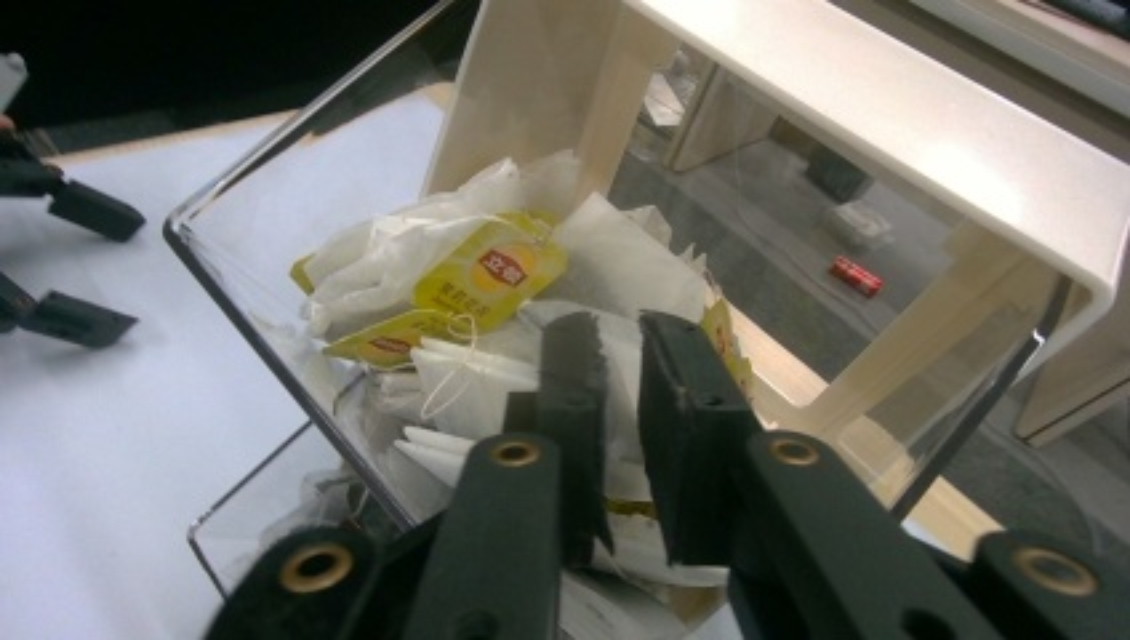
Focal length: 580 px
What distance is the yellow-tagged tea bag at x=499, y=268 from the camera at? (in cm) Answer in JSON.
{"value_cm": 13.2}
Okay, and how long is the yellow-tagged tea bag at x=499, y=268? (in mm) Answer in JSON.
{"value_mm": 30}
